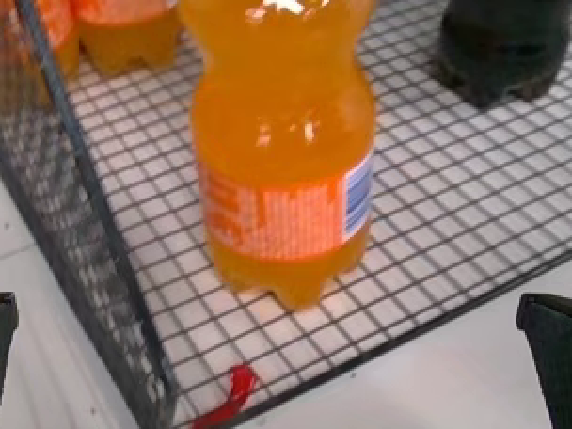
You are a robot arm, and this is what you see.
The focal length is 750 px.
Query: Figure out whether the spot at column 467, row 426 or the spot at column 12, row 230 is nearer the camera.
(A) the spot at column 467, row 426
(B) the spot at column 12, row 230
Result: A
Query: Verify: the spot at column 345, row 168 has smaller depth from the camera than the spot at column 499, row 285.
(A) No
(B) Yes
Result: B
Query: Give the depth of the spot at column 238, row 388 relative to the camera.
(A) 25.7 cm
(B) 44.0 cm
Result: A
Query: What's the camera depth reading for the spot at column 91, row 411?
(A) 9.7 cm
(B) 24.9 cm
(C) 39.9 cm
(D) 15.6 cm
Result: B
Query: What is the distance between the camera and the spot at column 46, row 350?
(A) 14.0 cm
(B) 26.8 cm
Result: B
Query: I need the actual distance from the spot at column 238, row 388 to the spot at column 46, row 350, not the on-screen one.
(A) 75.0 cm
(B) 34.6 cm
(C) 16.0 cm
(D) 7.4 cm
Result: D
